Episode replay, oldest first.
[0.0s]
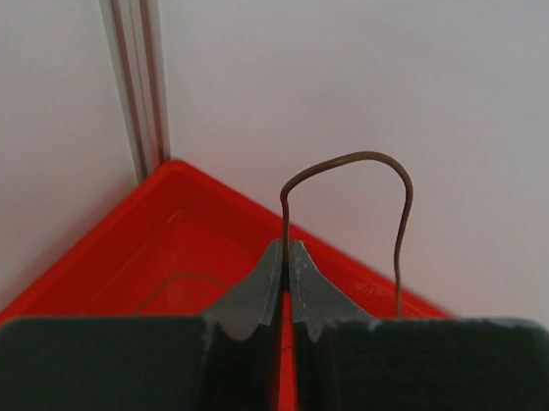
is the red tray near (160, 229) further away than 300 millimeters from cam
Yes.
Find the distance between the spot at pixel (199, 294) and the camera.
438 millimeters.
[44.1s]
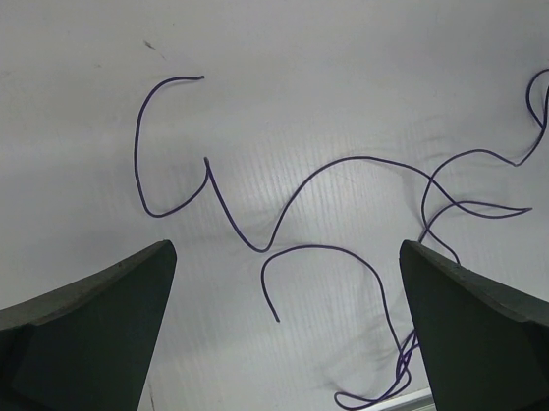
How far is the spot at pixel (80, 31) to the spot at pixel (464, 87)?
262 millimeters.
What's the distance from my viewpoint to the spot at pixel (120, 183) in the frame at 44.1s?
244 millimeters.
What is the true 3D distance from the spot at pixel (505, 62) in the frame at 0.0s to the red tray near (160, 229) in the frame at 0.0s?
391 millimeters.
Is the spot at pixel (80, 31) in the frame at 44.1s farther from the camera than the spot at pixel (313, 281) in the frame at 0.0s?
Yes.
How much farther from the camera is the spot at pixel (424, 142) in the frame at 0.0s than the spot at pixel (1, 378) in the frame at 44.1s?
208 millimeters.
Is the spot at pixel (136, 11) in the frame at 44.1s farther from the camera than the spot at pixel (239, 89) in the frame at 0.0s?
No.
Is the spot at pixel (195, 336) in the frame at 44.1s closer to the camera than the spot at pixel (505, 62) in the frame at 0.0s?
No.
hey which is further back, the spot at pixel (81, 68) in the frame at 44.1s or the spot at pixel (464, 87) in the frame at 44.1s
The spot at pixel (464, 87) in the frame at 44.1s.
